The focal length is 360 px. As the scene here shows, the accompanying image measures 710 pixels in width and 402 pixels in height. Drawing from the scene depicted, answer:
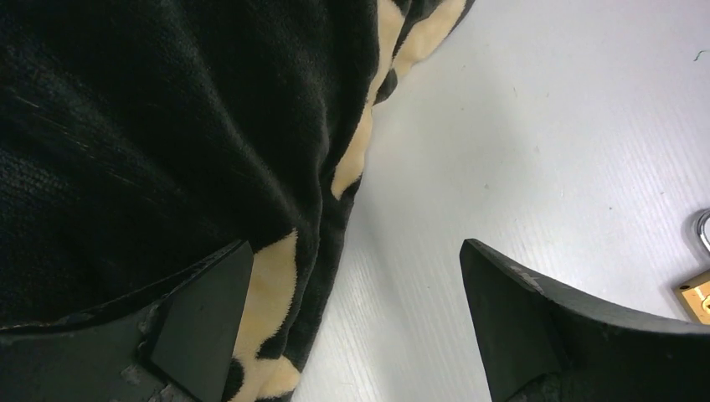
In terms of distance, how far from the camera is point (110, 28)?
0.104 m

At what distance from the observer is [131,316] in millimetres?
75

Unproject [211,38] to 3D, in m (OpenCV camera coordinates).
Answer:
(-0.050, -0.054, 0.119)

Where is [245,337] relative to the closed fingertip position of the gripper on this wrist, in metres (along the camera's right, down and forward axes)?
(-0.052, 0.045, 0.020)

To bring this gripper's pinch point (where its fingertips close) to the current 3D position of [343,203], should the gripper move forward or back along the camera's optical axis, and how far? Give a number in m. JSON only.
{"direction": "forward", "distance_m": 0.099}

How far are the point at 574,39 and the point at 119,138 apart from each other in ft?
0.936

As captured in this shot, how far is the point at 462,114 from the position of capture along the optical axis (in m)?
0.261

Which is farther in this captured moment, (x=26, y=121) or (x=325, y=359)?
(x=325, y=359)

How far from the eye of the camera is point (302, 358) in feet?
0.798

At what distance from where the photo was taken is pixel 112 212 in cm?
11.6

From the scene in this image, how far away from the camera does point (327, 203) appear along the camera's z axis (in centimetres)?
23.4

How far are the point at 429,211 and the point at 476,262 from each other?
132 mm

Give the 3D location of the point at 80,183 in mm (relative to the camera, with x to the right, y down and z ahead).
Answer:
(-86, -6, 110)

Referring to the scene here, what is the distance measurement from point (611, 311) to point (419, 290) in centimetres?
18.3

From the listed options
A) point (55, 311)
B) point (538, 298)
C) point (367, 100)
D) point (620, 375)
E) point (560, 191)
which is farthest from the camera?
point (560, 191)

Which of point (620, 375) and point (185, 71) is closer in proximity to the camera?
point (620, 375)

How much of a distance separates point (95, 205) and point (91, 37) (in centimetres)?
5.0

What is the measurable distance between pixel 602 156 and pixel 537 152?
0.043 metres

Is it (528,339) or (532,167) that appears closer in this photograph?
(528,339)

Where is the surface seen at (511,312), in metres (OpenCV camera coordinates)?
(0.042, 0.031, 0.100)

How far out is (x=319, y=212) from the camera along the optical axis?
20.3cm

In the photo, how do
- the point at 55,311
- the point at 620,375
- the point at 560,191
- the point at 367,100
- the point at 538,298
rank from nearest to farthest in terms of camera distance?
the point at 620,375
the point at 538,298
the point at 55,311
the point at 367,100
the point at 560,191

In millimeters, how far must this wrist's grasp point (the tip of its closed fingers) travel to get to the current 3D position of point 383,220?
114

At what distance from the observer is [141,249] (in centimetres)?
12.4

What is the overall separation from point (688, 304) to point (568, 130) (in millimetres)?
134

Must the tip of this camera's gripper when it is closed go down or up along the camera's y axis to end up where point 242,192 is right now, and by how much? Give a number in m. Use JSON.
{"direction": "up", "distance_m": 0.023}

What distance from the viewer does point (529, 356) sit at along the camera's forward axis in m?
0.089
